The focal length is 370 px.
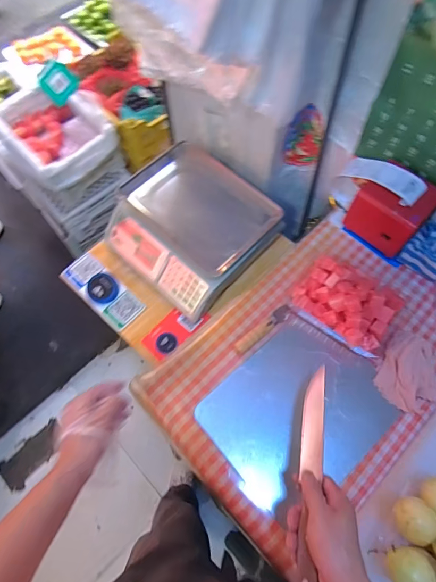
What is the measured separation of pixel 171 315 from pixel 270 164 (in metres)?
0.417

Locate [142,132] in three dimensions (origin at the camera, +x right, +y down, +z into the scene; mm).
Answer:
(-254, -536, 1258)

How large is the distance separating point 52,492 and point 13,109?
1482 mm

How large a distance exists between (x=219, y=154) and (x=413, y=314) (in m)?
0.577

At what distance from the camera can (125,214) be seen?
0.893 m

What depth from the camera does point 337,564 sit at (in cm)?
38.3

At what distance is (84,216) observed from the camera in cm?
134.5

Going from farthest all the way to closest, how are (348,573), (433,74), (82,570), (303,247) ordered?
(82,570) > (303,247) > (433,74) > (348,573)

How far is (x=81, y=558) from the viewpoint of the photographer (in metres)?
1.247

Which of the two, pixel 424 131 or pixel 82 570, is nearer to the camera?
pixel 424 131

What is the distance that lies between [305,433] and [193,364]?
228 mm

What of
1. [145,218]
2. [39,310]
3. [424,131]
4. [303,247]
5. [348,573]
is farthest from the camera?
[39,310]

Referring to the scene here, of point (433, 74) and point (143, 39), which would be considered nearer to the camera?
point (433, 74)

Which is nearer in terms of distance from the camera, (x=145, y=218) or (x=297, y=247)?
(x=297, y=247)

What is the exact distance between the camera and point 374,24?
23.60 inches

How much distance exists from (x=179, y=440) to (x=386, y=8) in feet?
2.479

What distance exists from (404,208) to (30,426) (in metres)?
1.447

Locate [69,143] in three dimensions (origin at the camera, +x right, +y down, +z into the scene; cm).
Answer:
(-52.4, -52.0, 131.8)

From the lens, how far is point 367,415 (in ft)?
2.044

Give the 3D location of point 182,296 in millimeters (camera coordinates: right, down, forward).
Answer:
(-81, 12, 851)

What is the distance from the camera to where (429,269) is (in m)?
0.725

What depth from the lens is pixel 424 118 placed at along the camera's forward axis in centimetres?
63.2

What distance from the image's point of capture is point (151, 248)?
34.84 inches
